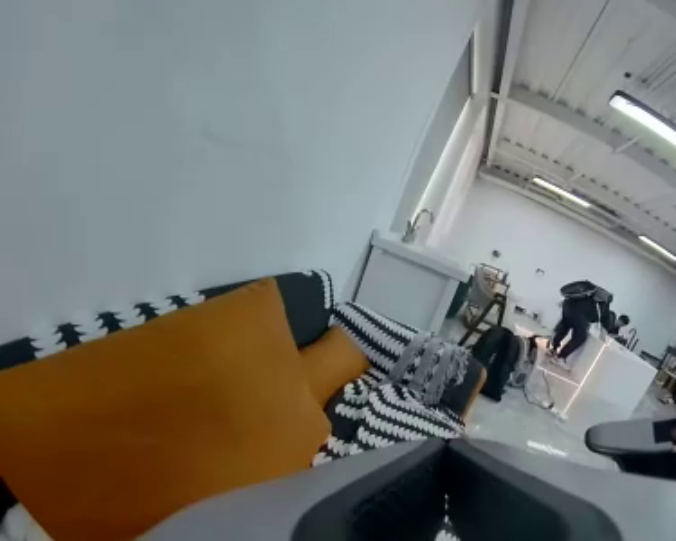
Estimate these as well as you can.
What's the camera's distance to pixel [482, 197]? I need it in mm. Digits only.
4562

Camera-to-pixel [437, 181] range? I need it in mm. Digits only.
2976

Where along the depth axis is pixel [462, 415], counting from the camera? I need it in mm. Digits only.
778

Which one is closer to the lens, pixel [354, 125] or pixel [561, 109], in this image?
pixel [354, 125]

